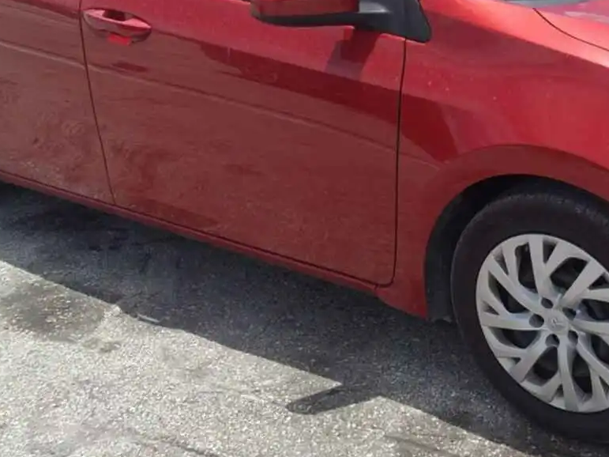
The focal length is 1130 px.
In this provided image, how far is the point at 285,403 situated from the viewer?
10.7 feet

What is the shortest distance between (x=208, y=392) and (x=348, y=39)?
3.63 ft

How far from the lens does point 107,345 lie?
368 cm

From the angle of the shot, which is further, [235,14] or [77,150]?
[77,150]

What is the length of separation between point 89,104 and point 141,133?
24 centimetres

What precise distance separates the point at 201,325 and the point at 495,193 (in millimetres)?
1275

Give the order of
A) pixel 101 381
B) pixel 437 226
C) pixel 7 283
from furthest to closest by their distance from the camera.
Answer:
pixel 7 283 → pixel 101 381 → pixel 437 226

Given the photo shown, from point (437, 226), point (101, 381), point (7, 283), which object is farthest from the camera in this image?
point (7, 283)

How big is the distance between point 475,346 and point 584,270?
1.51 feet

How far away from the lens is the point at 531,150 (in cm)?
259

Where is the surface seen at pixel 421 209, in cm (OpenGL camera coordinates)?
(30, 5, -293)

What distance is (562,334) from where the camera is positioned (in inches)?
109

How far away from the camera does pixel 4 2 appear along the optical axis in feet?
12.6

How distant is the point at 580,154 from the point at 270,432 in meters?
1.18

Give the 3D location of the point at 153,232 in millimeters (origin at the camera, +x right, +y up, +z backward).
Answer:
(-564, -8, -4427)

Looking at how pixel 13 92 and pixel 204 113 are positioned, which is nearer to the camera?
pixel 204 113

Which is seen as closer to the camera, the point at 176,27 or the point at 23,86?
the point at 176,27

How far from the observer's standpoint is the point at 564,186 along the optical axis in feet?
8.61

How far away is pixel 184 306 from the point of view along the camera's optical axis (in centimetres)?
385

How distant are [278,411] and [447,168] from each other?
88cm

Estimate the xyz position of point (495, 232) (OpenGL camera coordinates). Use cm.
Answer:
(47, -1, -277)

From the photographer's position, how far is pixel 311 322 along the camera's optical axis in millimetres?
3653

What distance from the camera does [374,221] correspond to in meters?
3.06
